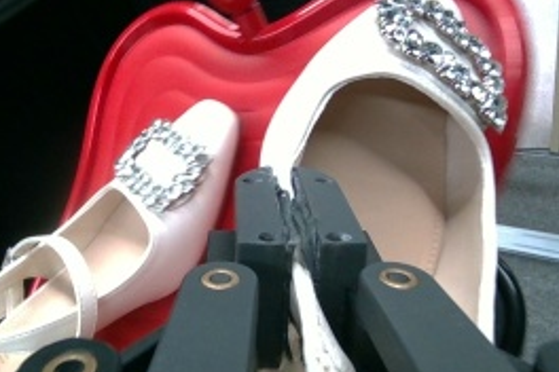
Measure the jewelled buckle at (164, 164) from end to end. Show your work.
Real span: about 3.8 cm
Edges: (140, 194), (187, 138)
Span in pixels = sqrt((187 - 140)^2 + (194 - 138)^2) = 73 px
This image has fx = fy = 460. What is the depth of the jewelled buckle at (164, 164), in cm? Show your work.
Depth = focal length * real span / span in pixels = 460 * 3.8 / 73 = 23.9 cm
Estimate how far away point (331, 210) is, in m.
0.093
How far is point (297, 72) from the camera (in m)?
0.260
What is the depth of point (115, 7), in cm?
143.8
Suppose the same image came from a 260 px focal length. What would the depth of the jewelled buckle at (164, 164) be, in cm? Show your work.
Depth = focal length * real span / span in pixels = 260 * 3.8 / 73 = 13.5 cm
